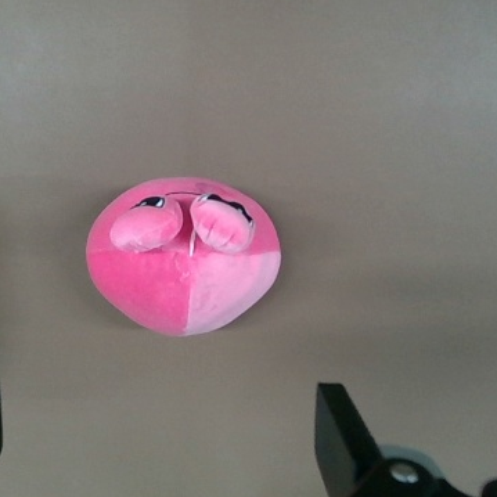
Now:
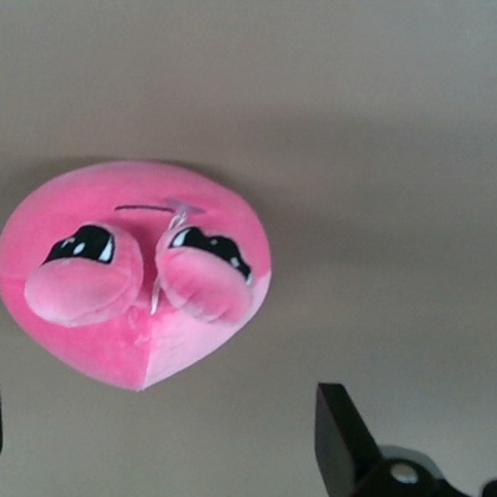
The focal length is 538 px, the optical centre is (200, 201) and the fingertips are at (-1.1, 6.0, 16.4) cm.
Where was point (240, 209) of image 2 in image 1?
[252, 203]
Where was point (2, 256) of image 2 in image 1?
[91, 240]
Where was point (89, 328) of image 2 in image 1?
[149, 271]
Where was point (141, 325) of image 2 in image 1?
[183, 265]
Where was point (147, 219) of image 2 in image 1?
[186, 198]
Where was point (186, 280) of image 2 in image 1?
[207, 215]
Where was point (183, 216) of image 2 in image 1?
[209, 192]
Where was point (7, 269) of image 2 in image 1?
[95, 246]
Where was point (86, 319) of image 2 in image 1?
[148, 238]
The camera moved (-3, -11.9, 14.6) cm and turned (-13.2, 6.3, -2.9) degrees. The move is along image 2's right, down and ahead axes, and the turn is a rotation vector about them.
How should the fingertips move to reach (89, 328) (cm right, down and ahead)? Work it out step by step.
Match in image 1: (149, 271)
Lens distortion: small
Corrected for the turn = (149, 271) rotated by (13.2, -6.3, 2.9) degrees = (88, 142)
Parallax in y = 142 - 328 = -186 px
Pixels from centre = 142 - 201 = -59 px
Depth = (focal length * move down - pixels from centre * move ahead) / parallax = (538 * (-11.9) - (-59) * 14.6) / (-186) = (-6402.2 - (-861.4)) / (-186) = -5540.8 / (-186) = 29.8 cm
Right of the camera = (x - centre x) * depth / focal length = (89 - 200) * 29.8 / 538 = -6.1 cm
Down from the camera = (y - centre y) * depth / focal length = (328 - 201) * 29.8 / 538 = 7.0 cm
Offset = (right, down, depth) - fingertips = (-6.1, 7.0, 29.8) - (-1.1, 6.0, 16.4) = (-5.0, 1.0, 13.4) cm
Is that point where the fingertips would close? no
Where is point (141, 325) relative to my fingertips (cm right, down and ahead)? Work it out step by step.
Match in image 1: (183, 265)
Lens distortion: small
Corrected for the turn = (183, 265) rotated by (13.2, -6.3, 2.9) degrees = (123, 138)
Parallax in y = 138 - 325 = -187 px
Pixels from centre = 138 - 201 = -63 px
Depth = (focal length * move down - pixels from centre * move ahead) / parallax = (538 * (-11.9) - (-63) * 14.6) / (-187) = (-6402.2 - (-919.8)) / (-187) = -5482.4 / (-187) = 29.3 cm
Right of the camera = (x - centre x) * depth / focal length = (141 - 200) * 29.3 / 538 = -3.2 cm
Down from the camera = (y - centre y) * depth / focal length = (325 - 201) * 29.3 / 538 = 6.8 cm
Offset = (right, down, depth) - fingertips = (-3.2, 6.8, 29.3) - (-1.1, 6.0, 16.4) = (-2.1, 0.8, 12.9) cm
Is that point where the fingertips would close? no
